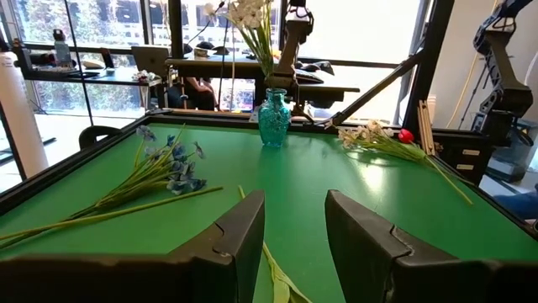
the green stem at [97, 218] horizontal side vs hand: Left.
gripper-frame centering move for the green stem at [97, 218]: Left 24.2cm, down 14.8cm.
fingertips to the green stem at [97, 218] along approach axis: 21.1cm.
